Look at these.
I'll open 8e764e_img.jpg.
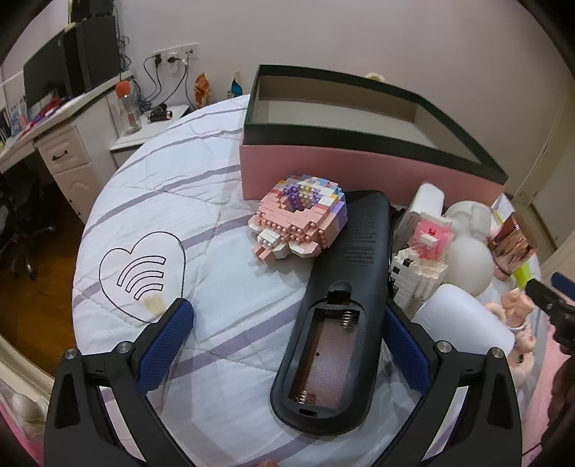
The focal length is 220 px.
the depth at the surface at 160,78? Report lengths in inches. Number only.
31.4
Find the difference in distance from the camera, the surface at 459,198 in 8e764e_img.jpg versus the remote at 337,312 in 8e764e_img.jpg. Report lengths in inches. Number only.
2.8
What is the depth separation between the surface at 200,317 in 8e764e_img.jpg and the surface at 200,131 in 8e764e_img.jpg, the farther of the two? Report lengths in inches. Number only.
4.5
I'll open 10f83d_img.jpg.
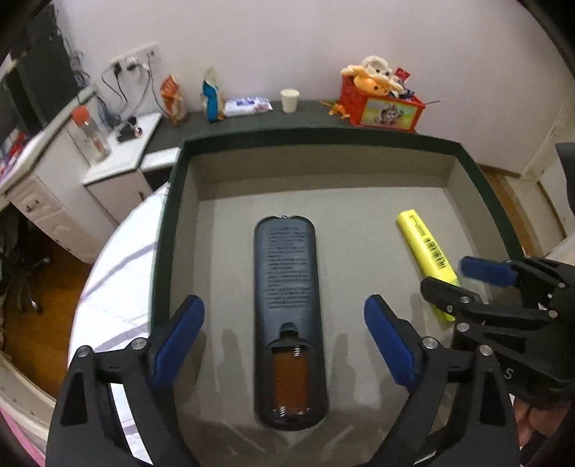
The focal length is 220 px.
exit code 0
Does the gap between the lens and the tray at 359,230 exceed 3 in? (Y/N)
Y
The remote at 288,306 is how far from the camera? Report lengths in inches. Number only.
5.2
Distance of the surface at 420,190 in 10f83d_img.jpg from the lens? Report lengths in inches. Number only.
8.0
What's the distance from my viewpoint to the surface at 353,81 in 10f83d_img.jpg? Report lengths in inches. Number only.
26.7
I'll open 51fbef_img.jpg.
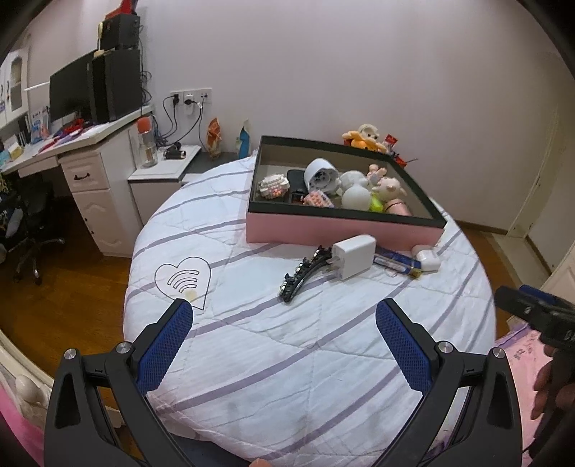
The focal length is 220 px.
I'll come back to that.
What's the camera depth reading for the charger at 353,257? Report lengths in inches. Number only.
9.3
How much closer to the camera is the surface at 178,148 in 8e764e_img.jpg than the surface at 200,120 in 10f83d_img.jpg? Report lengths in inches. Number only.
23.6
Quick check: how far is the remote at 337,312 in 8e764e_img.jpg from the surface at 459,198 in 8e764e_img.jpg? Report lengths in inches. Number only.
7.2
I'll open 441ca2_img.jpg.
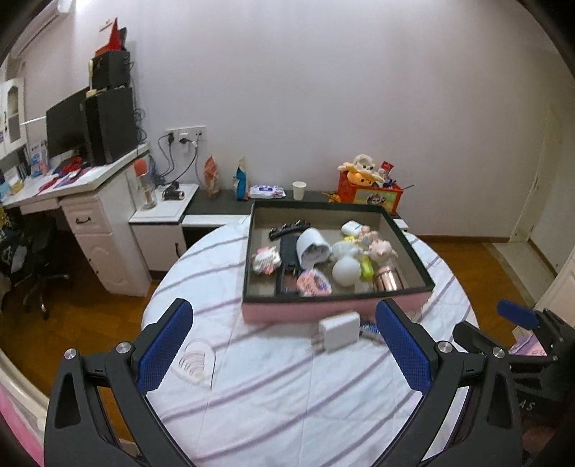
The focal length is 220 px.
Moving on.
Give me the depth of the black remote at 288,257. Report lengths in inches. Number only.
14.4
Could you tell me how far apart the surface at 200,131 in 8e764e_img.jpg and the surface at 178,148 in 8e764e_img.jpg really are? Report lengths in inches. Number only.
1.5
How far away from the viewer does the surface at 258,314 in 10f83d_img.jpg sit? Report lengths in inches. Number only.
5.2
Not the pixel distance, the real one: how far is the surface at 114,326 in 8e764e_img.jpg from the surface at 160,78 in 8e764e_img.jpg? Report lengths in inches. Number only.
48.5
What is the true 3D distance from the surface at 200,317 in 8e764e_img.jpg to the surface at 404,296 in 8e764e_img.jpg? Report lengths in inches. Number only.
4.2
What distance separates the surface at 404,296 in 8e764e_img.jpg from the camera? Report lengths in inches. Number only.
4.0
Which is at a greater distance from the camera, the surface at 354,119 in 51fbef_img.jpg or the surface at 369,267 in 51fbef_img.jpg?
surface at 354,119 in 51fbef_img.jpg
